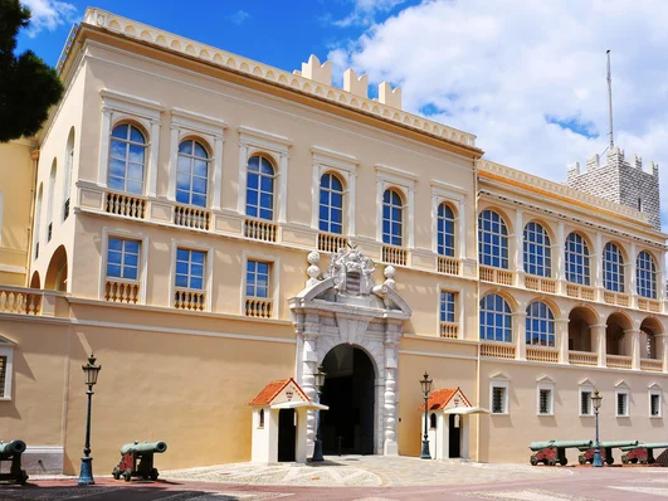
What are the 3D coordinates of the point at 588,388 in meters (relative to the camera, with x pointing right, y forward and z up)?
(9.96, 32.65, -5.40)

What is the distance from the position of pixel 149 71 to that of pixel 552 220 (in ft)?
56.7

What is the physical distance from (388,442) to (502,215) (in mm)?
10326

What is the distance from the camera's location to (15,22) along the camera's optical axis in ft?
45.4

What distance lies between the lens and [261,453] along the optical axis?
22.1 metres

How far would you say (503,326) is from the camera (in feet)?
101

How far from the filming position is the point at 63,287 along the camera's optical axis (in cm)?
2480

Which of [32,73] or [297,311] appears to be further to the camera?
[297,311]

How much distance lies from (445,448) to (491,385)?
420 centimetres

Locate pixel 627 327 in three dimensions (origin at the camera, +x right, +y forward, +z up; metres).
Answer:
(12.52, 35.60, -3.30)

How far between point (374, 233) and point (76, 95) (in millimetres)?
10038

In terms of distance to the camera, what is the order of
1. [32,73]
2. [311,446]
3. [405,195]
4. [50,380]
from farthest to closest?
[405,195] → [311,446] → [50,380] → [32,73]

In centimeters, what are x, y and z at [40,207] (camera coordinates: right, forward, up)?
(-947, 2684, 140)

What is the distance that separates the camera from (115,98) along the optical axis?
2208cm

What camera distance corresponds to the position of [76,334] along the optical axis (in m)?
20.5

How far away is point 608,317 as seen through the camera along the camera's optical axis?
3537 centimetres

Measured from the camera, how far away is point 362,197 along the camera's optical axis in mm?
26787

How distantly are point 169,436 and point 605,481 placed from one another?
36.3ft

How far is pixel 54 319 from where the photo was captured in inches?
793

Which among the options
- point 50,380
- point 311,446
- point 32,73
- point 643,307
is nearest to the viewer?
point 32,73

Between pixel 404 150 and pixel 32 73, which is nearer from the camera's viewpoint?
pixel 32 73

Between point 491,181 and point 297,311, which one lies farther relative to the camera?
point 491,181

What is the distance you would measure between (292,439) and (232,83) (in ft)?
34.0
